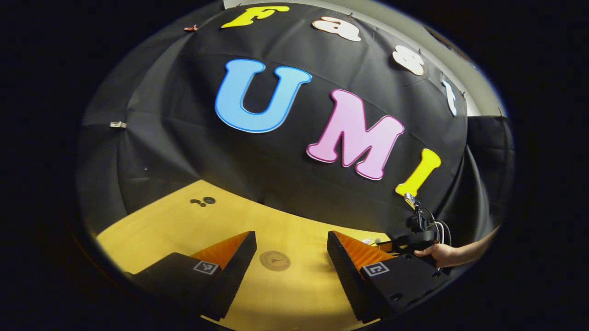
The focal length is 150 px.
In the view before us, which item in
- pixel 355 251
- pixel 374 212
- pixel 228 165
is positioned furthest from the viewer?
pixel 374 212

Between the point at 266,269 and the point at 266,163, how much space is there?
1.297 ft

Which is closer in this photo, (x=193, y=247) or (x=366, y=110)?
(x=193, y=247)

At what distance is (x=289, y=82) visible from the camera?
418 millimetres

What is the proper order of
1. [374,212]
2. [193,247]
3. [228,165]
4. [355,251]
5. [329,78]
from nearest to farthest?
[355,251]
[193,247]
[329,78]
[228,165]
[374,212]

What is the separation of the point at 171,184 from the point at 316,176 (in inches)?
25.08

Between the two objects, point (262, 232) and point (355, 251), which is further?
point (262, 232)

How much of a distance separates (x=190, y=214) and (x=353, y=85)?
752 mm

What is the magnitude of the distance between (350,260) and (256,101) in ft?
1.68

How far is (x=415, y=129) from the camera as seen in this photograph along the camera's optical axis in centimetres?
47.8

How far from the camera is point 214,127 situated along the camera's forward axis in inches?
18.13

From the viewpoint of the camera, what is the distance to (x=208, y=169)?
1.763 feet

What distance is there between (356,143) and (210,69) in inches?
25.96

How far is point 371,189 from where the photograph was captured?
0.57m

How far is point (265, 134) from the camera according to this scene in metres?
0.48

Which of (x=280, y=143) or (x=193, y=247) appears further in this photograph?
(x=280, y=143)

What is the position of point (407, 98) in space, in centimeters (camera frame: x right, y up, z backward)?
(51.1, 36.5, -44.0)

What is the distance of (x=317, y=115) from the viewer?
0.46 metres

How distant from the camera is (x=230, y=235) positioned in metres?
0.36

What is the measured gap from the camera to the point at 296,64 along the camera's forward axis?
15.81 inches

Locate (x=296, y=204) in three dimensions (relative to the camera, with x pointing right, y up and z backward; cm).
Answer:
(0.7, -16.8, -60.2)

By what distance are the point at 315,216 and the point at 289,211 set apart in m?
0.12

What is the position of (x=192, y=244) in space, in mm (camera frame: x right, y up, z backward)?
(-257, -215, -257)
